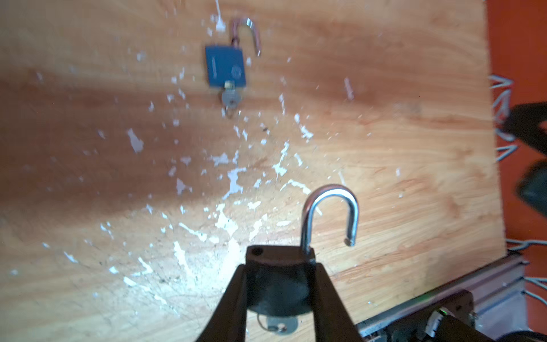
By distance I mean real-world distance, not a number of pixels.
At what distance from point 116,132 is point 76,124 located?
1.07 inches

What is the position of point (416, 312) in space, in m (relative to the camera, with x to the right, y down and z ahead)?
(0.211, 0.211, 0.292)

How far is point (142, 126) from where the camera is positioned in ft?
0.580

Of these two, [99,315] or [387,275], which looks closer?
[99,315]

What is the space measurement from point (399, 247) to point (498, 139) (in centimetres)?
40.0

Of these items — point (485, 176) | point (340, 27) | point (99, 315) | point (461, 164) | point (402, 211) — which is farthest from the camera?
point (485, 176)

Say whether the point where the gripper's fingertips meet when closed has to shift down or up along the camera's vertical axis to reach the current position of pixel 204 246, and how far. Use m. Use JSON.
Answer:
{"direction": "down", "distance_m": 0.026}

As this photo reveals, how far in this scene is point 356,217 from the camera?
9.3cm

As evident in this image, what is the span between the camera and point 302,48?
0.792 ft

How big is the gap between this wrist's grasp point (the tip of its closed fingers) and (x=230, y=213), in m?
0.118

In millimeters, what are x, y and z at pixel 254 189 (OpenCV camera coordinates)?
(-26, 26, 212)

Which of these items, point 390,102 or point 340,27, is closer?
point 340,27

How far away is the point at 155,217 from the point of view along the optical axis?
7.00 inches

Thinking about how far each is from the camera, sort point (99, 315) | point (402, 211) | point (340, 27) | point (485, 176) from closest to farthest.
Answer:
point (99, 315) → point (340, 27) → point (402, 211) → point (485, 176)

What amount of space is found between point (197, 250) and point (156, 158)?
0.092 meters

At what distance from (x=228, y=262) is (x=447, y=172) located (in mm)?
384

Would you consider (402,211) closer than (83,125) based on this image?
No

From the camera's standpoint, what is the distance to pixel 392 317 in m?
0.275

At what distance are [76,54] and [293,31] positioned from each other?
0.707 ft

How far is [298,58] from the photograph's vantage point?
23.9cm

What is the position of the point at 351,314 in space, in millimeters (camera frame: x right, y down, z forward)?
(97, 184, 251)

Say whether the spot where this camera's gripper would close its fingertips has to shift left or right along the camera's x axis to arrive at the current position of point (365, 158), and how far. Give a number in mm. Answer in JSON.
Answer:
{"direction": "right", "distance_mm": 123}

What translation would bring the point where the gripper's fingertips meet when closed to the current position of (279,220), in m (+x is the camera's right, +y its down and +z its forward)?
(0.003, 0.009, 0.127)

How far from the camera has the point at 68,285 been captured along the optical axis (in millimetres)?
155

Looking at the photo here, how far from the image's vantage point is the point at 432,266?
312mm

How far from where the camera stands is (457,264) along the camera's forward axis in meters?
0.335

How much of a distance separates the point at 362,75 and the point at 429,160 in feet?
0.592
